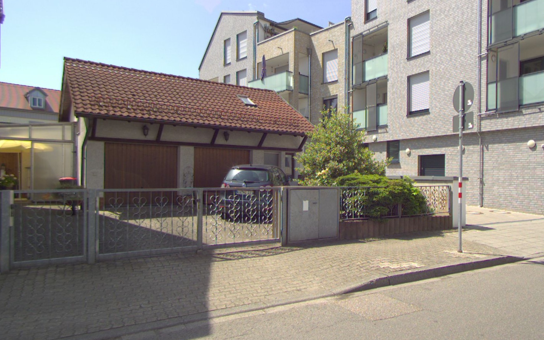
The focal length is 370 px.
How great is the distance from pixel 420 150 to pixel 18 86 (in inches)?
1723

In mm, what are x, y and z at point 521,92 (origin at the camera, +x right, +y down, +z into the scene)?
(9758, -2905, 14073)

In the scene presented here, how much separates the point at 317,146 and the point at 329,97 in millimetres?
13332

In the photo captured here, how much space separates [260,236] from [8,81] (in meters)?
46.5

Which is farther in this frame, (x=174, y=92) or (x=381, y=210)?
(x=174, y=92)

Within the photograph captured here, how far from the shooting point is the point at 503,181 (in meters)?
14.8

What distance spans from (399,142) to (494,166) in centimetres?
533

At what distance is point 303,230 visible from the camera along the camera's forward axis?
776 cm

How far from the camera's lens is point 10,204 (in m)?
5.49

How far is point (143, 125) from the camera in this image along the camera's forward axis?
13.1 metres

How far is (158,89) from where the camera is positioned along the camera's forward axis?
14435 millimetres

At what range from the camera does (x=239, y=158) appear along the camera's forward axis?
15475 millimetres

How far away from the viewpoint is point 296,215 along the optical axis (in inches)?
299

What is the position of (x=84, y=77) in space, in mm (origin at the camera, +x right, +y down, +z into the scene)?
(-6364, -3010, 13225)

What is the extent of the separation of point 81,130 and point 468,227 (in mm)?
12120

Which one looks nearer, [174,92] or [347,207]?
[347,207]

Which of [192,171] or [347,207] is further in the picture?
[192,171]

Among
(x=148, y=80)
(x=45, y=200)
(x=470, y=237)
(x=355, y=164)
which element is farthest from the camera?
(x=148, y=80)

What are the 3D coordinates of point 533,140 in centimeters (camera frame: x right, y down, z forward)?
(1005, -111, 1381)

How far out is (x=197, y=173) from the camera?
14.6 meters

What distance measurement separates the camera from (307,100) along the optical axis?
25.7m

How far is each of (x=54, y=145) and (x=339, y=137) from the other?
12.0 meters

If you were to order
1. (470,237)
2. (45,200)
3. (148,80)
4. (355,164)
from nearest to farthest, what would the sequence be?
(470,237) < (355,164) < (45,200) < (148,80)
